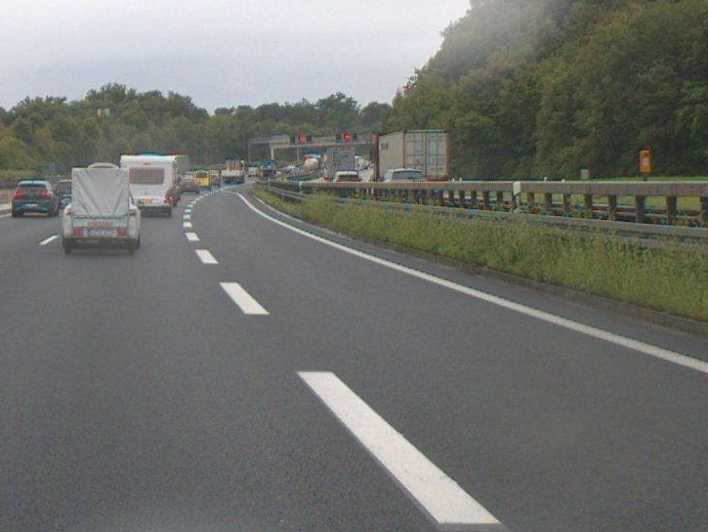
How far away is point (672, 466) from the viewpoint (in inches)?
361

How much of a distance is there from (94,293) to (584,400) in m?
11.4

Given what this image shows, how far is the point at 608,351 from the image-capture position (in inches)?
622

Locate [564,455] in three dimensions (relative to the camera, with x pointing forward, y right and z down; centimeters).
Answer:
(924, 118, 101)

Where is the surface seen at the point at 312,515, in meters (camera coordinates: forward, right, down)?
(7.53, -0.20, 1.12)

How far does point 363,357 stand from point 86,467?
19.9 ft

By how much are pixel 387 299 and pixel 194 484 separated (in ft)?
44.6

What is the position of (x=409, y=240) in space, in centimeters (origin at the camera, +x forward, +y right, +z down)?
(3804, 131, -60)

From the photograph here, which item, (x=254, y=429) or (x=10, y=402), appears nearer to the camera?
(x=254, y=429)

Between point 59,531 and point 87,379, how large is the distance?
5322 millimetres

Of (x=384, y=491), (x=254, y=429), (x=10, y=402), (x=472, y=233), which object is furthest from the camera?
(x=472, y=233)

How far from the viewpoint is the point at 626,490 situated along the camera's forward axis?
8475 millimetres

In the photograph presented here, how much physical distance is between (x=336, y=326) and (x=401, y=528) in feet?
34.1

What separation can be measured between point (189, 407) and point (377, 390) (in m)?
1.91

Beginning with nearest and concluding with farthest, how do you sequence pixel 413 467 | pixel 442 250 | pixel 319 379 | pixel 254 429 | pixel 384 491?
1. pixel 384 491
2. pixel 413 467
3. pixel 254 429
4. pixel 319 379
5. pixel 442 250

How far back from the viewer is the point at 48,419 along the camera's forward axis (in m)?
10.3

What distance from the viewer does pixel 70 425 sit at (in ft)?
32.7

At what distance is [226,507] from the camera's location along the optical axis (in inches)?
302

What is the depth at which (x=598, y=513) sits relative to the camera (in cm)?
770

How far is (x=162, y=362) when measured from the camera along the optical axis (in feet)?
44.7

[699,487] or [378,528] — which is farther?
[699,487]

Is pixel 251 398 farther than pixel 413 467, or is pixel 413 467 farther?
pixel 251 398

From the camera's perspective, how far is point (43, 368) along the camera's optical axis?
42.7 feet
